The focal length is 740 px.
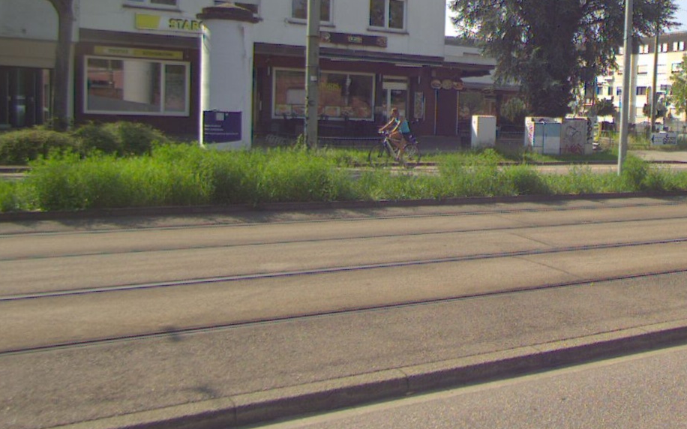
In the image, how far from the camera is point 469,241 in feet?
27.6

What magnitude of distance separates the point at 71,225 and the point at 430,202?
16.5 ft

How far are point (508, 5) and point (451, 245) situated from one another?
3782cm

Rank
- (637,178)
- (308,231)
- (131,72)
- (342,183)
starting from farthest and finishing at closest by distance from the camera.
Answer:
(131,72)
(637,178)
(342,183)
(308,231)

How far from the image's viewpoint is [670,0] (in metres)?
43.8

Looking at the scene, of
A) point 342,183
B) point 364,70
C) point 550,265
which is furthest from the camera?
point 364,70

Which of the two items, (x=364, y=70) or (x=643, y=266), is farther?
(x=364, y=70)

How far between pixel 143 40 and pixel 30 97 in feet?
13.8

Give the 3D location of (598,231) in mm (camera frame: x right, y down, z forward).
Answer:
(3274, 230, 9180)

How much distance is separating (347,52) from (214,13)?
30.4 feet

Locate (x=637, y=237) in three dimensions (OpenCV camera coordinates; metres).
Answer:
(3.61, 0.30, 8.72)

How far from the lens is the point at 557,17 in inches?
1606

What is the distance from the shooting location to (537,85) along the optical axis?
139 feet

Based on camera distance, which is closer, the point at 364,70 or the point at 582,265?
the point at 582,265

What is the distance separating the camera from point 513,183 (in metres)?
13.0

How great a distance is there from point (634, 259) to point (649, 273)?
536 millimetres

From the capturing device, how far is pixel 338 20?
1158 inches

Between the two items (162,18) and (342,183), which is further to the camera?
(162,18)

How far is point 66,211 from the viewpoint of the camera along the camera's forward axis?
33.3 ft

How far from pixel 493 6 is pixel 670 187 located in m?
28.5

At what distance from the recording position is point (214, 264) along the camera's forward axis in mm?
7333

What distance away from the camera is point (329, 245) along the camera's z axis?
26.8 feet

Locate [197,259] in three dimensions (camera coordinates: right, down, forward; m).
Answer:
(-1.32, 0.39, 7.39)
